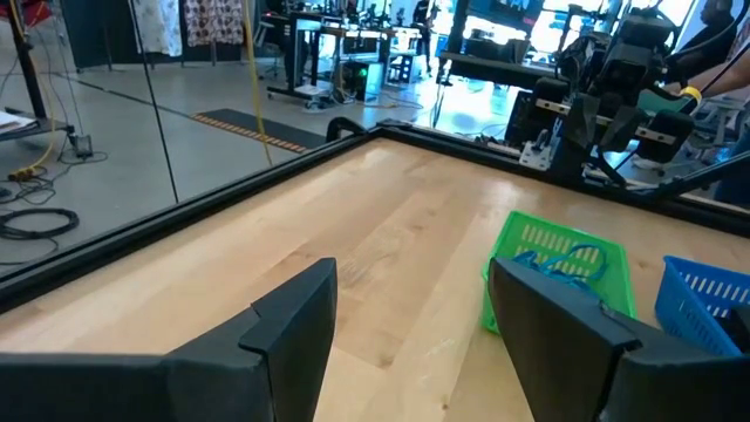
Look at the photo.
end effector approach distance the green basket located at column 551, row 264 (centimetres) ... 25.4
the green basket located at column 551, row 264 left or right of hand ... right
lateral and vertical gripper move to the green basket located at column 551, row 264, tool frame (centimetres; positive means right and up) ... (16.8, -12.6)
